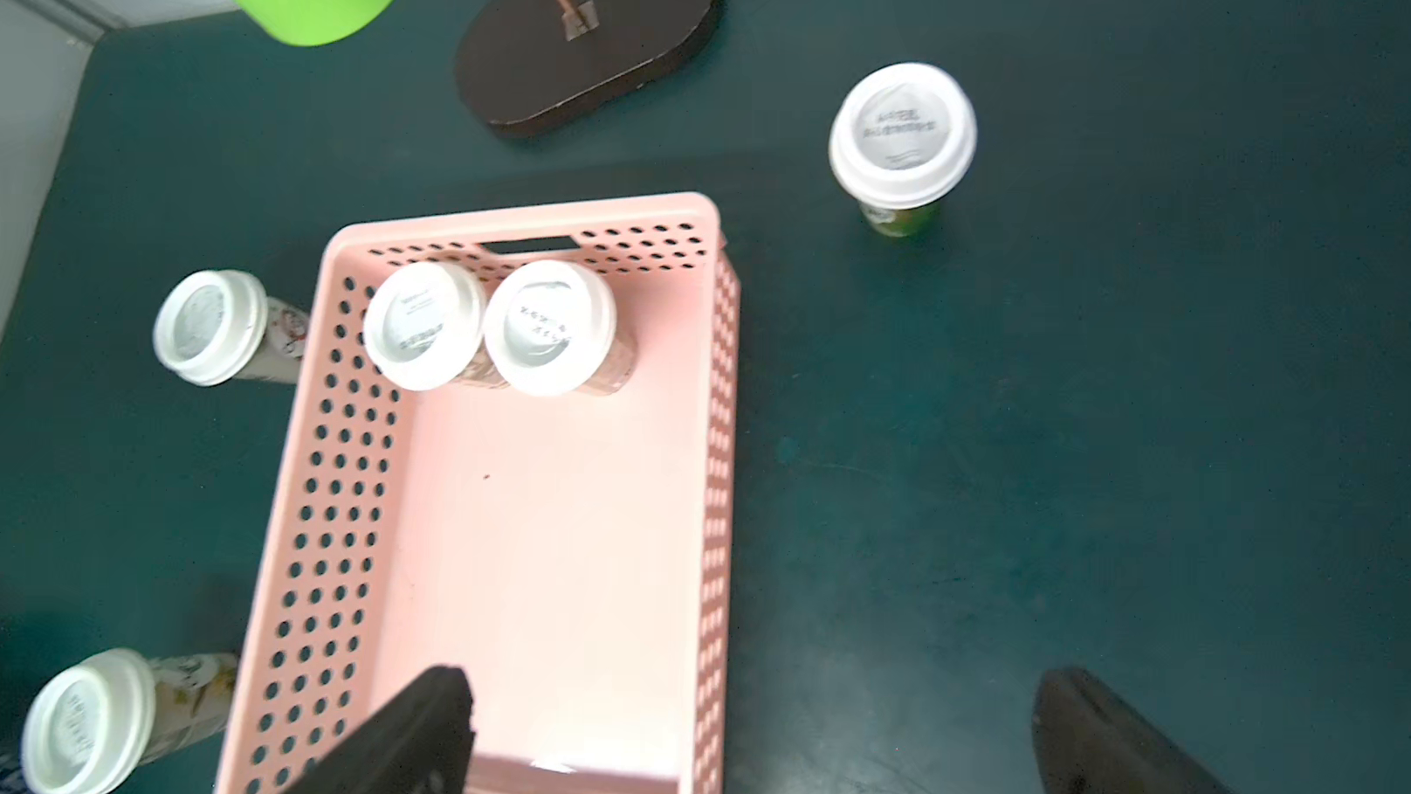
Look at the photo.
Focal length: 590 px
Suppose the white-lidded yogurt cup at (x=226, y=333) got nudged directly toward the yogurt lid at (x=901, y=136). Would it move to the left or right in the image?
Right

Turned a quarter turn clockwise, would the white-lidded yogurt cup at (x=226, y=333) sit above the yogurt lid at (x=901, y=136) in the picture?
Yes

